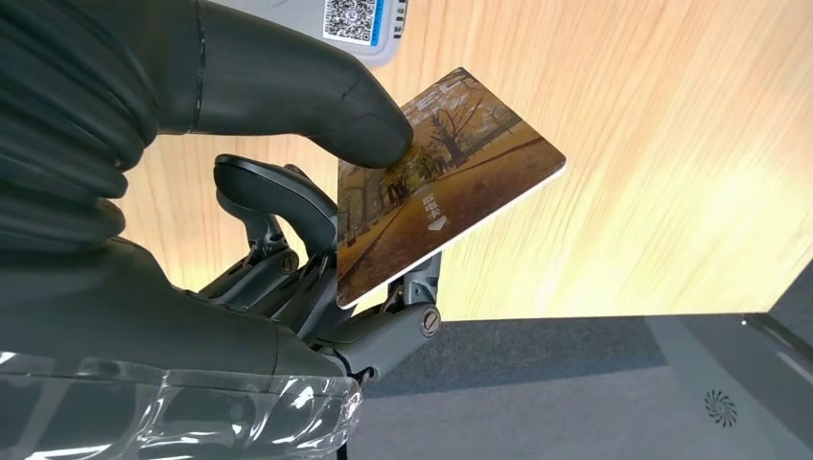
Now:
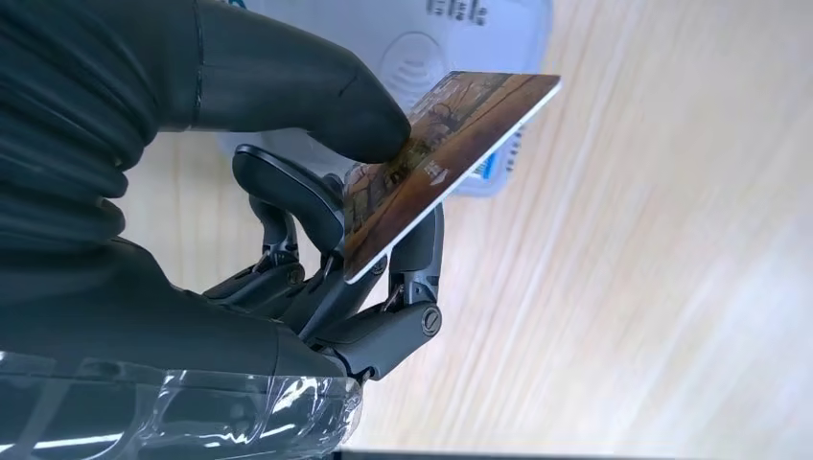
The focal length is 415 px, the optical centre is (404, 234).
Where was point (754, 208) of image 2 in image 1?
[629, 66]
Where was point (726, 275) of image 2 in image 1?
[609, 132]
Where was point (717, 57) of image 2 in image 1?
out of view
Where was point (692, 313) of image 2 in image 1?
[583, 170]
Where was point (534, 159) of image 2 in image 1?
[415, 33]
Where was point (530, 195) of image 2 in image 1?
[418, 68]
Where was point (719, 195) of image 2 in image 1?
[595, 55]
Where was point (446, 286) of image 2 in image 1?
hidden
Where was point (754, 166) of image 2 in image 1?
[624, 25]
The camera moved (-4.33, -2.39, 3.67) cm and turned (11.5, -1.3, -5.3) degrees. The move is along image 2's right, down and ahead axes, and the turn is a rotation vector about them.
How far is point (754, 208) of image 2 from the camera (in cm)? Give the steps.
Same point in image 1: (629, 66)
Lens distortion: small
Corrected for the turn = (629, 66) rotated by (-11.5, 1.3, 5.3) degrees = (639, 176)
Shift in x = 639 - 754 = -115 px
Pixels from centre = 639 - 404 = 235 px
Depth = (focal length · move right - pixels from centre · move ahead) / shift = (415 · (-4.33) - 235 · 3.67) / (-115) = (-1796.95 - 862.45) / (-115) = -2659.4 / (-115) = 23.1 cm
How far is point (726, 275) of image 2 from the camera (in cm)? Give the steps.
Same point in image 1: (609, 132)
Lens distortion: small
Corrected for the turn = (609, 132) rotated by (-11.5, 1.3, 5.3) degrees = (620, 236)
Shift in x = 620 - 726 = -106 px
Pixels from centre = 620 - 404 = 216 px
Depth = (focal length · move right - pixels from centre · move ahead) / shift = (415 · (-4.33) - 216 · 3.67) / (-106) = (-1796.95 - 792.72) / (-106) = -2589.67 / (-106) = 24.4 cm
